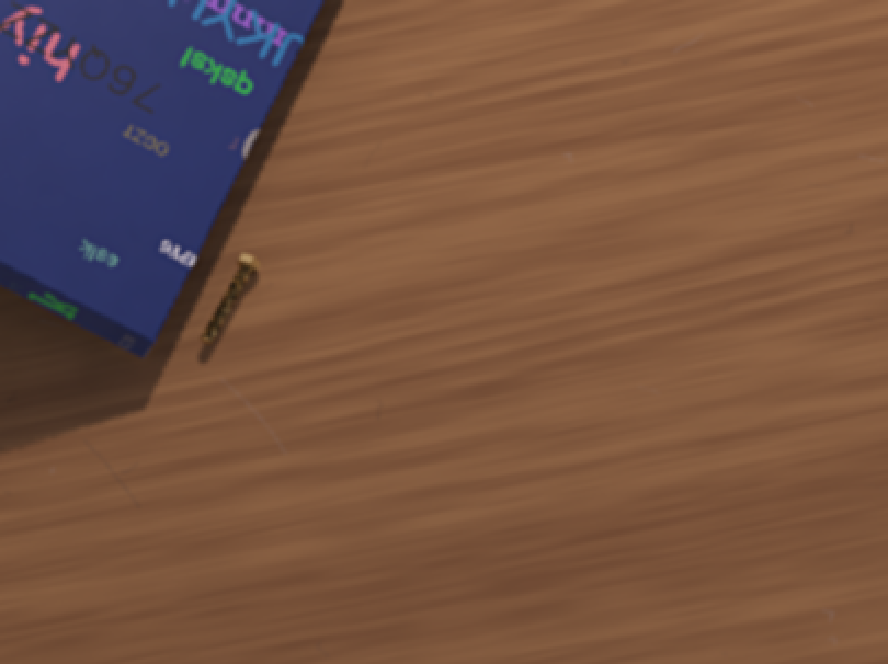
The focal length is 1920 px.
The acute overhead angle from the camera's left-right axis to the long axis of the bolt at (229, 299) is 66 deg.
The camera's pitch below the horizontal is 58 deg.
